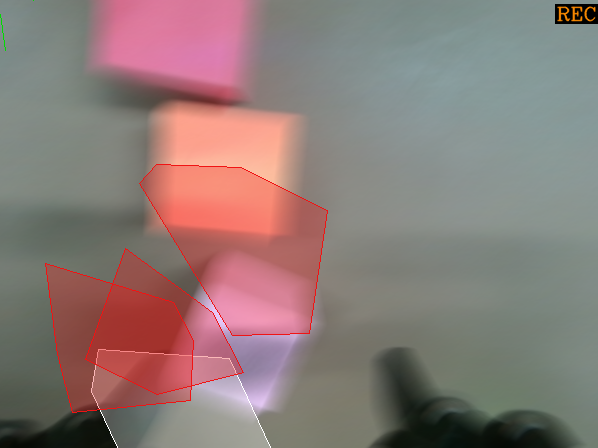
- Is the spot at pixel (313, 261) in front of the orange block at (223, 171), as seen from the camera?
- Nope
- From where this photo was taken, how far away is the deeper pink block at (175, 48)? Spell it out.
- Sixteen centimetres
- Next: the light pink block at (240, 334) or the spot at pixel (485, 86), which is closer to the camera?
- The light pink block at (240, 334)
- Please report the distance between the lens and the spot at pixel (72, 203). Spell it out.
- Twenty-three centimetres
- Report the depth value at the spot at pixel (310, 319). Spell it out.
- Twenty-six centimetres
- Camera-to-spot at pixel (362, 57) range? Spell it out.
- Twenty-two centimetres
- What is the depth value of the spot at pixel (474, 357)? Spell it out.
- Twenty-eight centimetres
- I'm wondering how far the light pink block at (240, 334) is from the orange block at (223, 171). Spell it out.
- Eight centimetres
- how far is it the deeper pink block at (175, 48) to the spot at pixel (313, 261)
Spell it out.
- Fifteen centimetres
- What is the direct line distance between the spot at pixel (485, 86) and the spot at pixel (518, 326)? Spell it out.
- Eighteen centimetres
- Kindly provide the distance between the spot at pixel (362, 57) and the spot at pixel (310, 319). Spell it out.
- Eighteen centimetres
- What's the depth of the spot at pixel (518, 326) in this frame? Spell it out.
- Twenty-seven centimetres
